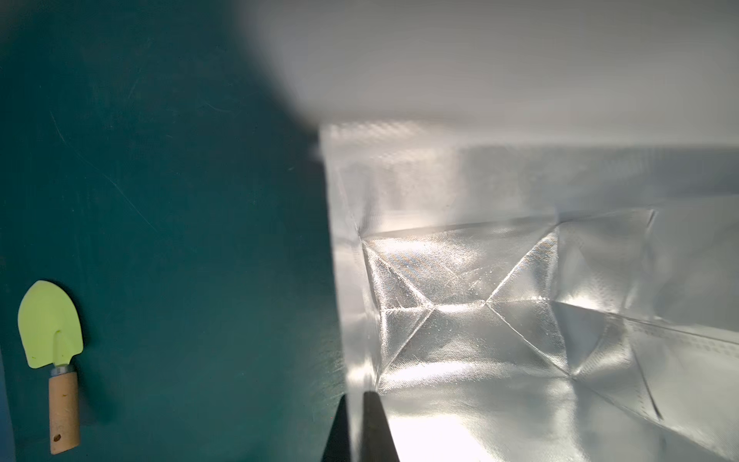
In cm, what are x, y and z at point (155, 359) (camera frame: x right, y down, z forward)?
(-25.7, 12.9, 31.6)

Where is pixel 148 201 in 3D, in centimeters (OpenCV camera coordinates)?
(-26.1, -5.0, 31.1)

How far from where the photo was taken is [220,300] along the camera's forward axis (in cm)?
31.2

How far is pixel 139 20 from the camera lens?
30.6cm

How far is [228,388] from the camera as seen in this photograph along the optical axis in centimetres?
31.5

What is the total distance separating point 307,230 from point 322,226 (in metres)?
0.019

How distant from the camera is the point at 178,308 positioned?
0.314 meters

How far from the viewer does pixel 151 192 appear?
0.311 m

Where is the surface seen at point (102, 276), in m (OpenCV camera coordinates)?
(-0.321, 0.034, 0.315)

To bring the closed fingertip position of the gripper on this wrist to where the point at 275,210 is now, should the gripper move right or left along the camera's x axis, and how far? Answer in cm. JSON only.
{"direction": "left", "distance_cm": 10.6}

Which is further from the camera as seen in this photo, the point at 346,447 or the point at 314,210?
the point at 314,210

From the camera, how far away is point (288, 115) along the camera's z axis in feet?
0.996

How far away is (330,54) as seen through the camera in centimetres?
29.9

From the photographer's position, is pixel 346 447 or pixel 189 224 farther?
pixel 189 224

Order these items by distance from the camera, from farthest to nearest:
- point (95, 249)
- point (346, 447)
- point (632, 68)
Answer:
point (95, 249)
point (632, 68)
point (346, 447)

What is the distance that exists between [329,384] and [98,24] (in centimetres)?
48.7

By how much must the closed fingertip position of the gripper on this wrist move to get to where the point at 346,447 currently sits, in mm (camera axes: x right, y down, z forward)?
(-5, 0, -26)

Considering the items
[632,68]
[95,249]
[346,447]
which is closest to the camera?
[346,447]

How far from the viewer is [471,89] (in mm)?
295

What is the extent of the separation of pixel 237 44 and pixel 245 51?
1.3 centimetres

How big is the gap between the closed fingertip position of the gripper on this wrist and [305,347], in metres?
0.236

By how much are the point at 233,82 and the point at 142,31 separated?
0.122 m

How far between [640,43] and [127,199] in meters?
0.612

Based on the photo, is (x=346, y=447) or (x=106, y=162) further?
(x=106, y=162)

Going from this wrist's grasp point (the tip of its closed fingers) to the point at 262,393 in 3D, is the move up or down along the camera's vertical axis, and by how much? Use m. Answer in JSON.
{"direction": "down", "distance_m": 0.117}

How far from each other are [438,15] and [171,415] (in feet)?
1.791

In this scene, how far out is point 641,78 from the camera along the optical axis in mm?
288
